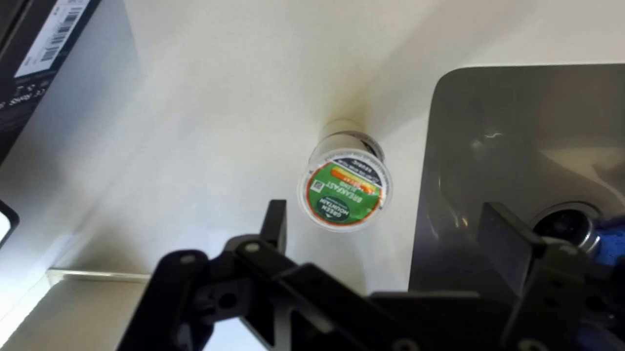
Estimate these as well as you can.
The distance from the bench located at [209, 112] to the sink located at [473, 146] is 202 mm.
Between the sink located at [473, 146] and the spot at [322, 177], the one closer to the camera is the spot at [322, 177].
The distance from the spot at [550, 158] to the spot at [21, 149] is 412 mm.
